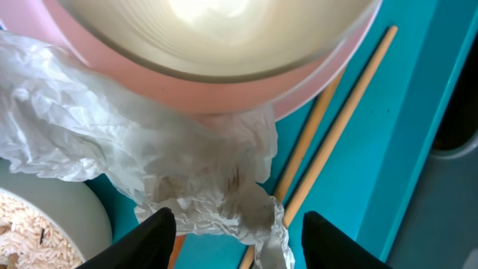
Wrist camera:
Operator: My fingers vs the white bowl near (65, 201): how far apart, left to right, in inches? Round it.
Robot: Something like 4 inches left.
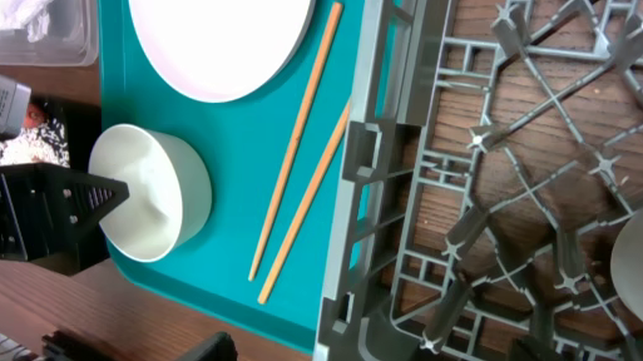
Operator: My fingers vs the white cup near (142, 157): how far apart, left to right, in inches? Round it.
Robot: Something like 9 inches left.
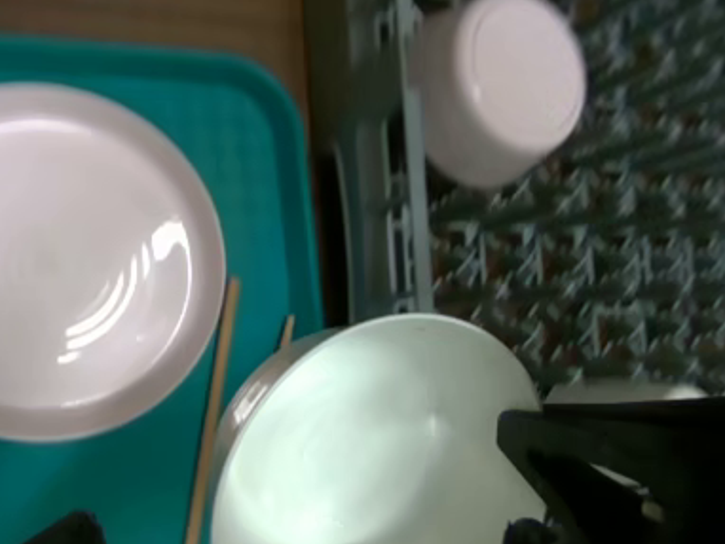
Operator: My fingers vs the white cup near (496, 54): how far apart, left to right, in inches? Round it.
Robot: Something like 4 inches right.
